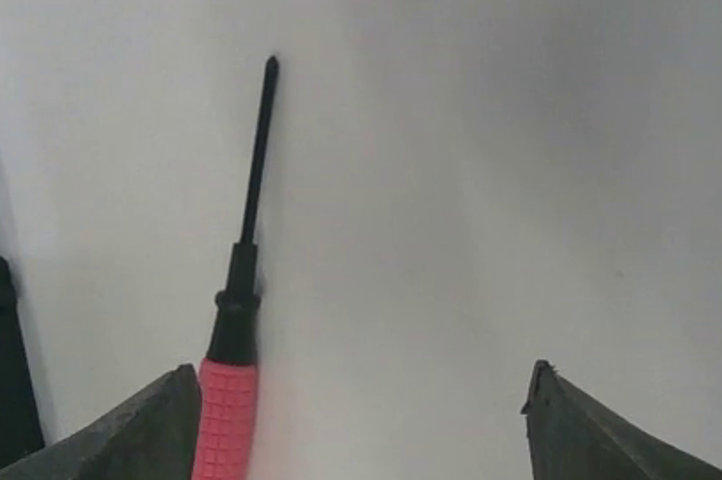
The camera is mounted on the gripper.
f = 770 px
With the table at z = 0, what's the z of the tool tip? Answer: approximately 2.7 inches
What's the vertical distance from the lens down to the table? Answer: approximately 7.3 inches
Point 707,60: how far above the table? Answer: approximately 0.0 inches
